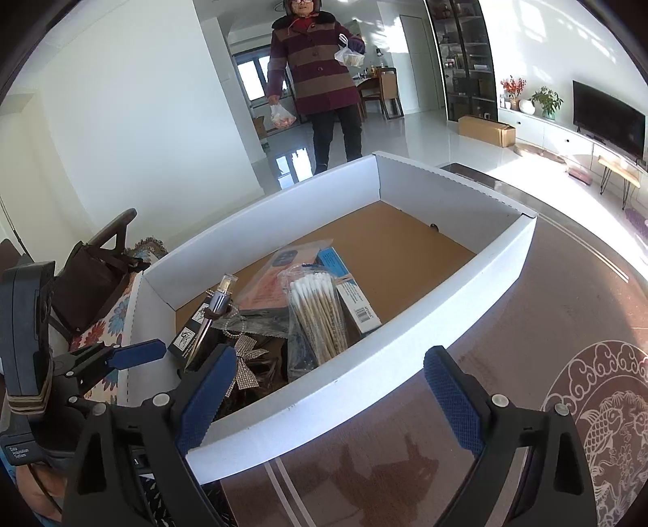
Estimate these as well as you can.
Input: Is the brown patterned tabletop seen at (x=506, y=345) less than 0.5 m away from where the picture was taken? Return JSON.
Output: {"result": true}
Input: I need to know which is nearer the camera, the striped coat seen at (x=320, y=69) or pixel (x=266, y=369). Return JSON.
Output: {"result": "pixel (x=266, y=369)"}
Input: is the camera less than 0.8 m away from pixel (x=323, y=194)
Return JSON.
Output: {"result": true}
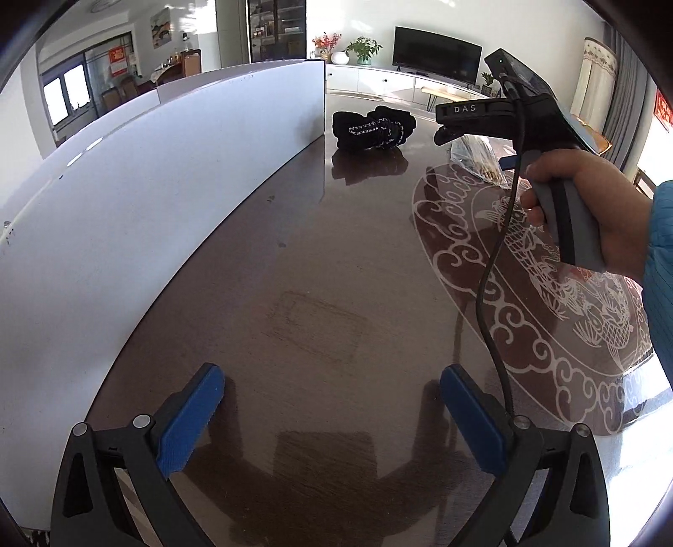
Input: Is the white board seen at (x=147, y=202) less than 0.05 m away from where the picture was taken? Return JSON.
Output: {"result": false}
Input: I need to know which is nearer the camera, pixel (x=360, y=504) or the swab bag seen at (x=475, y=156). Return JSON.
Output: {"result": "pixel (x=360, y=504)"}
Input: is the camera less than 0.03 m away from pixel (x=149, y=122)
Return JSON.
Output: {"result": false}
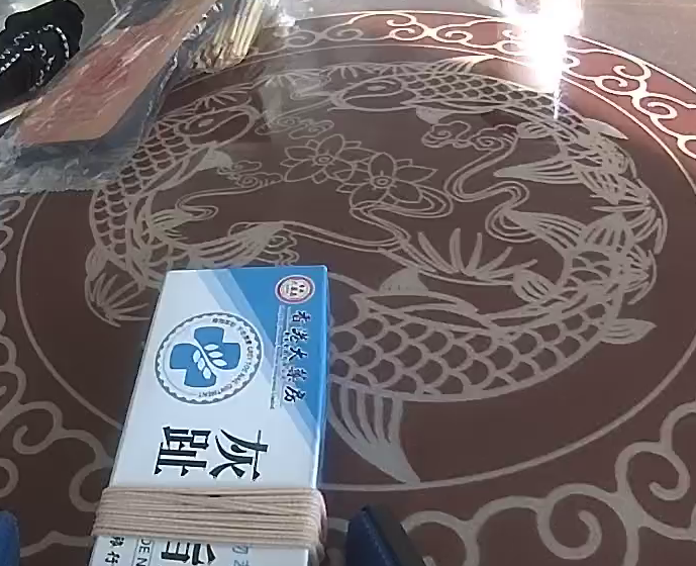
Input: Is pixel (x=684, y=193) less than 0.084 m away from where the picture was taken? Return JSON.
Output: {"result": false}
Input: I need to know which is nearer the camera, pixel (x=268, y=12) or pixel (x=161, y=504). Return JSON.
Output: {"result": "pixel (x=161, y=504)"}
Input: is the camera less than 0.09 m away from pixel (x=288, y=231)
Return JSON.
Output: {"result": false}
